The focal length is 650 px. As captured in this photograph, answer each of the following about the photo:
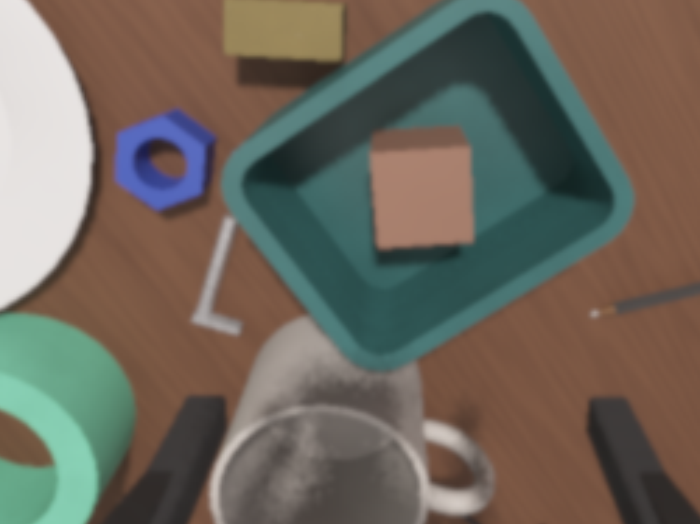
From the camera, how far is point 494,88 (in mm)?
293

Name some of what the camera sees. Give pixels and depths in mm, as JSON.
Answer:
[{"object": "hex key", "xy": [214, 281], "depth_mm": 338}, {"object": "block", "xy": [421, 186], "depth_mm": 269}, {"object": "bin", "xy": [511, 180], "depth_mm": 310}, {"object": "nut", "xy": [144, 169], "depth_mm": 312}, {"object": "mug", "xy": [331, 466], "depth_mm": 376}]

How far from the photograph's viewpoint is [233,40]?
0.265 meters

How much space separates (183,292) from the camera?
34.9 cm

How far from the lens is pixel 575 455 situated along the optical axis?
14.80 inches

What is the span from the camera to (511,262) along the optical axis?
0.277 meters

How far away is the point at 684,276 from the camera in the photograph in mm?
328
